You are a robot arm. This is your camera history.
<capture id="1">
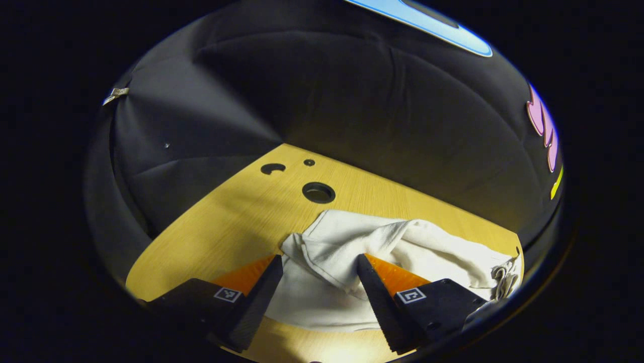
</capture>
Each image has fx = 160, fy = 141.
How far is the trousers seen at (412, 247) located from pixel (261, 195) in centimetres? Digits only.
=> 21.2
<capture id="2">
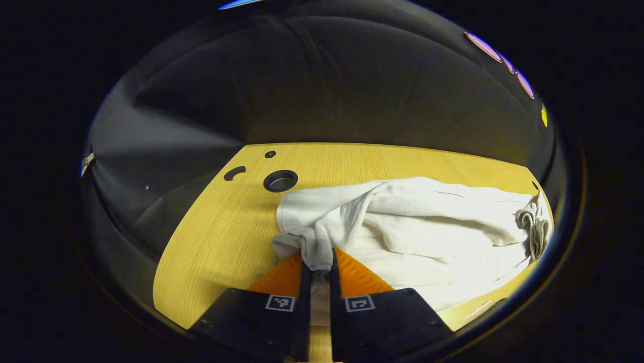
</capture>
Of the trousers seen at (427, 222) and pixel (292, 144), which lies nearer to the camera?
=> trousers seen at (427, 222)
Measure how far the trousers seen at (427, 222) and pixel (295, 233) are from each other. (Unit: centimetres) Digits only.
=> 13.8
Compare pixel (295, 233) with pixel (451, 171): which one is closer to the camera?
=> pixel (295, 233)
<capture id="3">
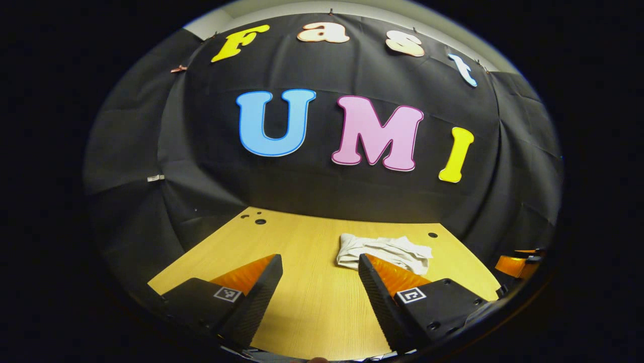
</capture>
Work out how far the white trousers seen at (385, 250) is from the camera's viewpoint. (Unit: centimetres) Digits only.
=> 51.6
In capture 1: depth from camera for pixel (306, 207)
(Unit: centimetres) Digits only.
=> 22.0
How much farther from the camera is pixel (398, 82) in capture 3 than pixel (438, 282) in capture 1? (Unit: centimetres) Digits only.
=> 40.5
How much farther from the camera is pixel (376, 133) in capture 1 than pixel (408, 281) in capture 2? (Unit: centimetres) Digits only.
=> 16.8
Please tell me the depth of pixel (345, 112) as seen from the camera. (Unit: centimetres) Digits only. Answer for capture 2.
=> 24.5
